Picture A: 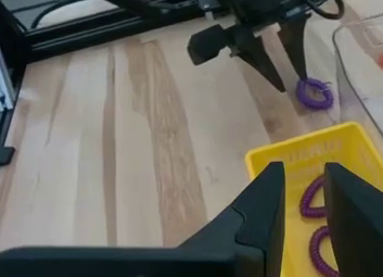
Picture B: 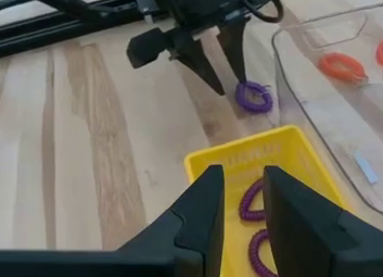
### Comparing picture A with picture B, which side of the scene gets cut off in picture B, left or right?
Left

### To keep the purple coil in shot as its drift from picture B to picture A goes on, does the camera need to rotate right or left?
Right

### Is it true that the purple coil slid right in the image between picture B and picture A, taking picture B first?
Yes

